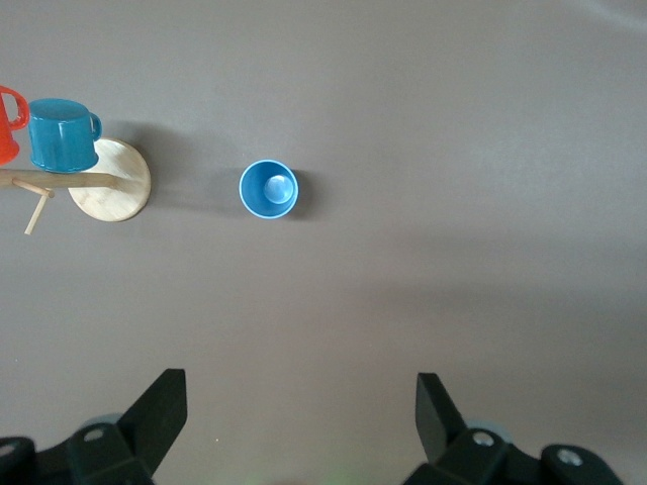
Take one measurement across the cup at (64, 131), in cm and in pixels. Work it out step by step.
Actual size ≈ 8.8 cm
Edge pixels: (63, 172), (66, 100)
Size in pixels = √((66 − 63)² + (172 − 100)²) = 72 px
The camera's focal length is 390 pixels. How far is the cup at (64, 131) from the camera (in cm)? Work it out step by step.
Distance = focal length × actual size ÷ size in pixels = 390 × 8.8 ÷ 72 = 47.7 cm
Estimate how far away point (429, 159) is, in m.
0.615
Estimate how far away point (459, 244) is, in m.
0.636
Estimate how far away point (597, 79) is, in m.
0.594
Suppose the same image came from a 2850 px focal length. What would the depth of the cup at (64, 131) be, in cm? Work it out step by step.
Distance = focal length × actual size ÷ size in pixels = 2850 × 8.8 ÷ 72 = 348.3 cm
